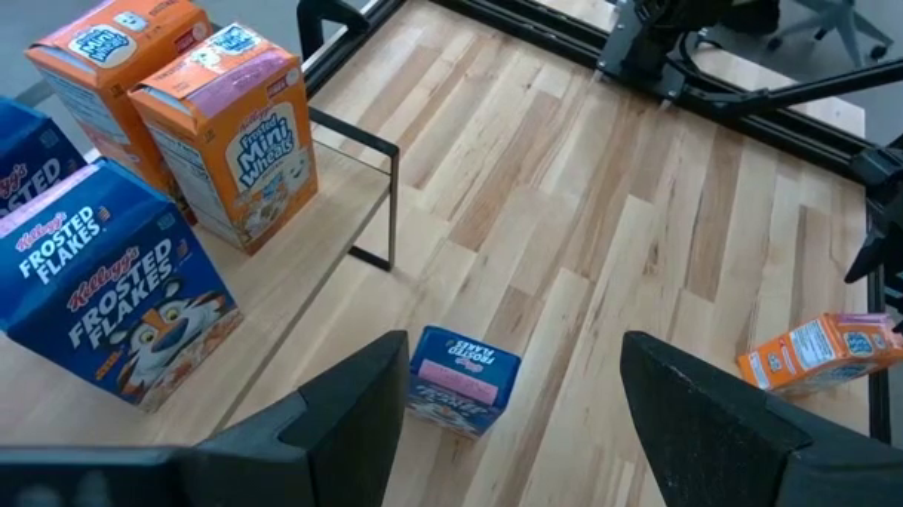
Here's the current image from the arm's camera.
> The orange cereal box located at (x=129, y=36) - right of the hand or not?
nope
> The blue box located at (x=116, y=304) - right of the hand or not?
nope
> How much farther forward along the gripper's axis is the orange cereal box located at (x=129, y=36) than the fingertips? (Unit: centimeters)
15.9 cm
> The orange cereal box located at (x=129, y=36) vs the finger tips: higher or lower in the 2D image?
higher
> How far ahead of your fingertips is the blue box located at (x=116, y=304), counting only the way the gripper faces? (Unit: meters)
0.087 m
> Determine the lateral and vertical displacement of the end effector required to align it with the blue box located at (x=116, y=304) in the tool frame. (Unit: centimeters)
16.3 cm left; 2.7 cm down
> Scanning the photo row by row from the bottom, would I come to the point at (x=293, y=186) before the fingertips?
nope
